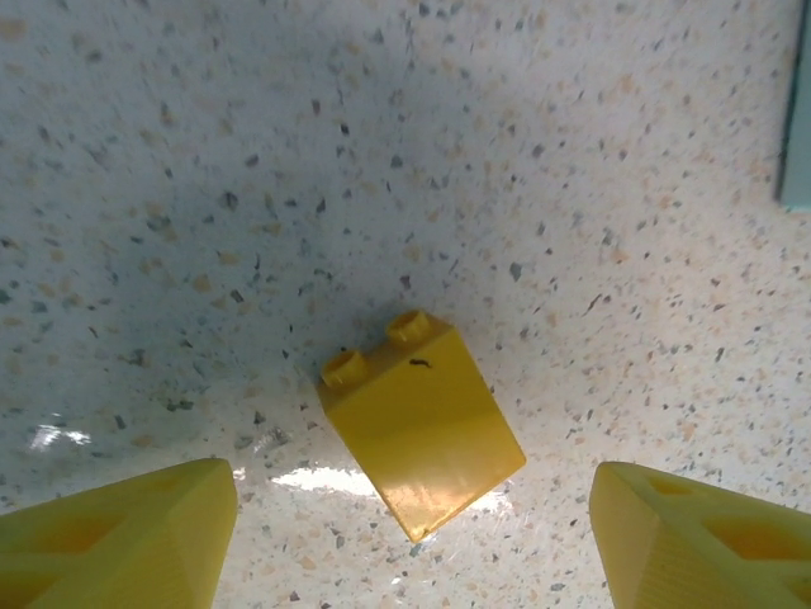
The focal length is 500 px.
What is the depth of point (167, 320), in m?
0.100
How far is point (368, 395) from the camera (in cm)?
9.9
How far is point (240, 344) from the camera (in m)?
0.104
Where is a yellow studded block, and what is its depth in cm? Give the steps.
Pixel: (415, 412)
Edge pixels: (376, 349), (474, 499)
Span in pixels = √((474 − 376)² + (499 − 349)²) = 179 px
Real span ≈ 4.0 cm
Distance = focal length × real span ÷ span in pixels = 500 × 4.0 ÷ 179 = 11.2 cm
